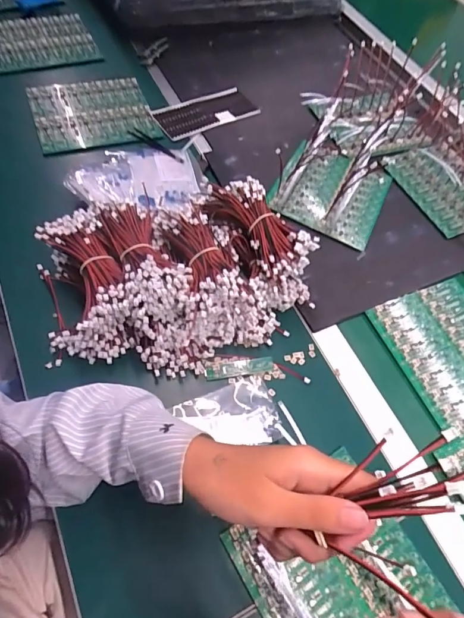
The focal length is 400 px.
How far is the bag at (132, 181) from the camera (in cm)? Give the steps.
Endpoints: (65, 179), (199, 185)
Real size ≈ 21.5 cm
Apparent size = √((199 - 65)² + (185 - 179)²) = 134 px
Depth = focal length · real size / apparent size = 400 · 21.5 / 134 = 64.2 cm
